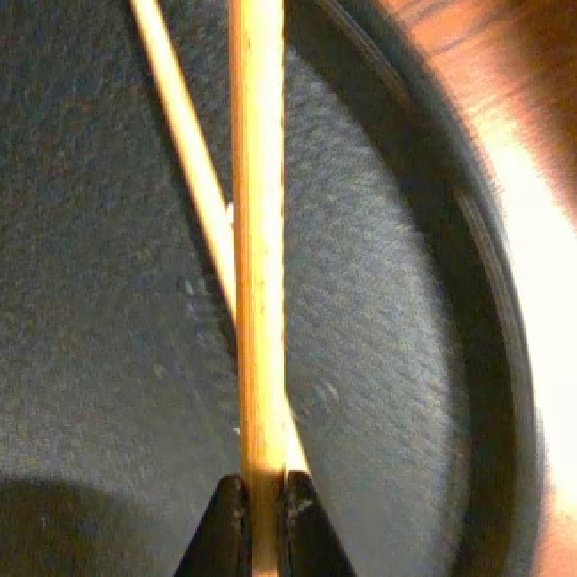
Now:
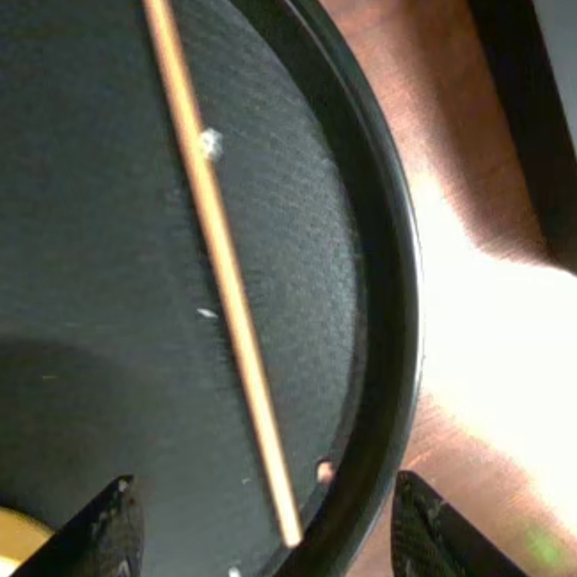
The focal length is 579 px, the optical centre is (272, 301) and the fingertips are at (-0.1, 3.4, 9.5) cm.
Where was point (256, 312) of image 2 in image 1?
[312, 431]
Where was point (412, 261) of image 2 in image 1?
[526, 373]
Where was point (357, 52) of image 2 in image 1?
[446, 70]
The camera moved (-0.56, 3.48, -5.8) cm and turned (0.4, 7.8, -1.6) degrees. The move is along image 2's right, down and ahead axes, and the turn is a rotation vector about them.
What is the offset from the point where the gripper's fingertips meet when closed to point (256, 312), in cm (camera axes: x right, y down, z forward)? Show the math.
Match in image 1: (312, 431)
Lens distortion: small
With the camera's turn undone = (312, 431) rotated by (-0.4, -7.8, 1.6) degrees = (229, 435)
Parallax in y = 435 - 312 = 123 px
Pixels from centre = 435 - 301 = 134 px
Depth = (focal length * move down - pixels from centre * move ahead) / parallax = (579 * 3.48 - 134 * (-5.8)) / 123 = (2014.92 - (-777.2)) / 123 = 2792.12 / 123 = 22.7 cm
Right of the camera = (x - centre x) * depth / focal length = (256 - 272) * 22.7 / 579 = -0.6 cm
Down from the camera = (y - centre y) * depth / focal length = (312 - 301) * 22.7 / 579 = 0.4 cm
Offset = (right, down, depth) - fingertips = (-0.6, 0.4, 22.7) - (-0.1, 3.4, 9.5) = (-0.5, -3.0, 13.2) cm
Between the fingers? no
